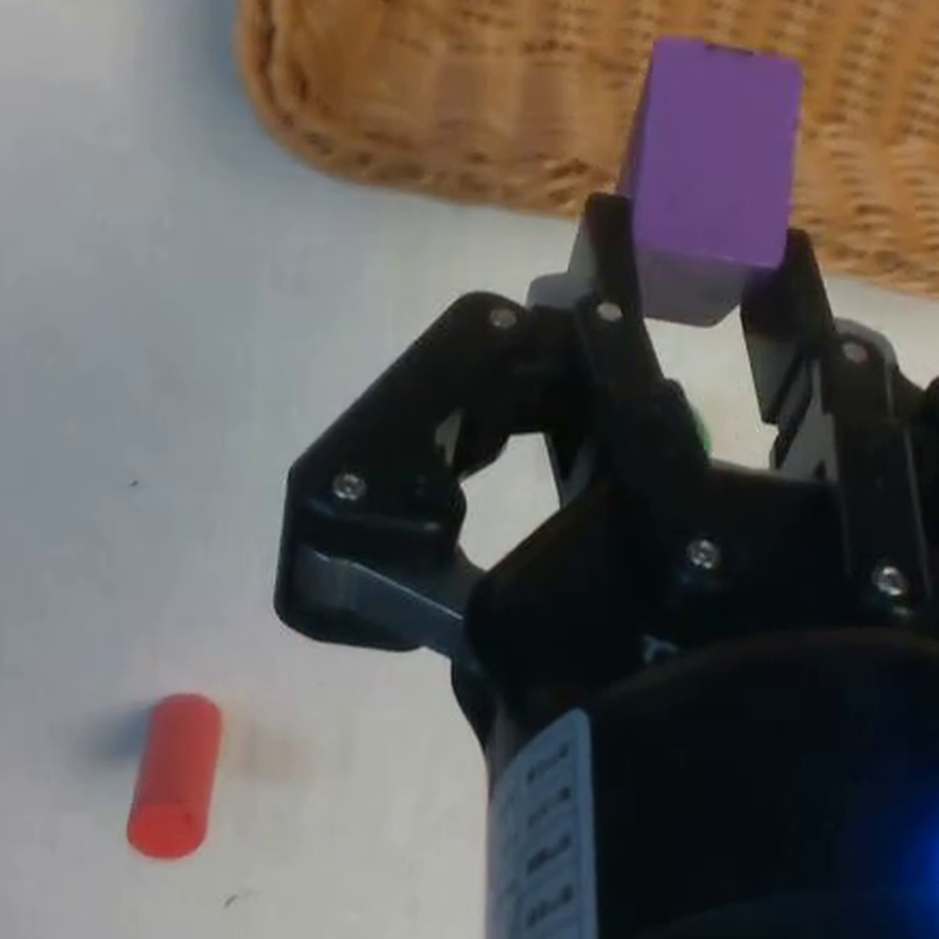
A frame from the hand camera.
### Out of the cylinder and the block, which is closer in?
block

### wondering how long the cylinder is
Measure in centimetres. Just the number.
6.6

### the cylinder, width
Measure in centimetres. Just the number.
2.8

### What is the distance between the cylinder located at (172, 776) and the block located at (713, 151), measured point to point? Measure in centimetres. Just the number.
35.1

